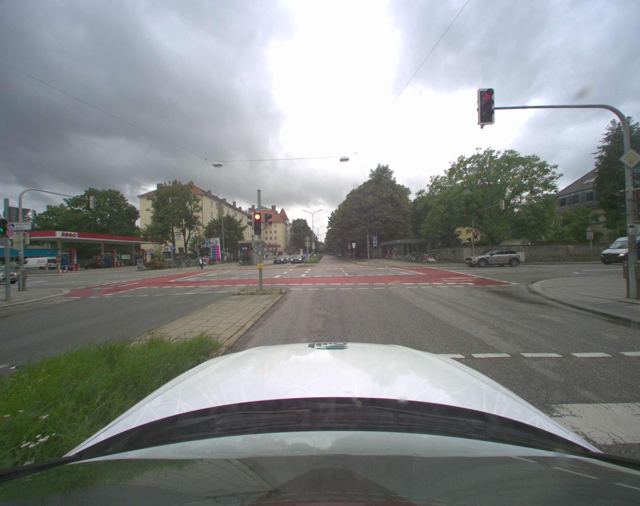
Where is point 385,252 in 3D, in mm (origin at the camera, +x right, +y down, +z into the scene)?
(11912, 89, 46894)

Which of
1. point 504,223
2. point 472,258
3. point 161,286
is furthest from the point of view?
point 504,223

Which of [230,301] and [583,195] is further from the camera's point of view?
[583,195]

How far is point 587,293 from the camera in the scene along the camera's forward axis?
7683 millimetres

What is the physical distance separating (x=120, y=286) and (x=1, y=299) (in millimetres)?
4760

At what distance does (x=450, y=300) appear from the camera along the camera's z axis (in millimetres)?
7310

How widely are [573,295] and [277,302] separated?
9240 millimetres

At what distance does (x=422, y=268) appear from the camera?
2097cm

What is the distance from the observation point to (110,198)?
57504 millimetres

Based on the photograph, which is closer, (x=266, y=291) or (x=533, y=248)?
(x=266, y=291)

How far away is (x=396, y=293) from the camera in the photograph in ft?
28.7

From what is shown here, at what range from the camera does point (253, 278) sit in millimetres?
15840

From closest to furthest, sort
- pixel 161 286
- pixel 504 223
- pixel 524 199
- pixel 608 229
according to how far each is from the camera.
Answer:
1. pixel 161 286
2. pixel 504 223
3. pixel 524 199
4. pixel 608 229

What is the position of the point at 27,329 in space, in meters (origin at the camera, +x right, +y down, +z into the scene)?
(-6.94, 1.80, 5.60)

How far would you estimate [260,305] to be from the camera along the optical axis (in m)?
6.90

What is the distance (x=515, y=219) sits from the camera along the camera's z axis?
87.6ft

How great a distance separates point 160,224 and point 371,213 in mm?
35488

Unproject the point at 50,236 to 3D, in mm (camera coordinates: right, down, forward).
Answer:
(-38213, -2077, 33388)

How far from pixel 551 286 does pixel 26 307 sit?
63.5ft

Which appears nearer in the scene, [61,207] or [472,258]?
[472,258]

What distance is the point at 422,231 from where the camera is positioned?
31.9m

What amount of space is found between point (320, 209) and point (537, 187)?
33.8 metres

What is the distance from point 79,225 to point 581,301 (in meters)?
81.7
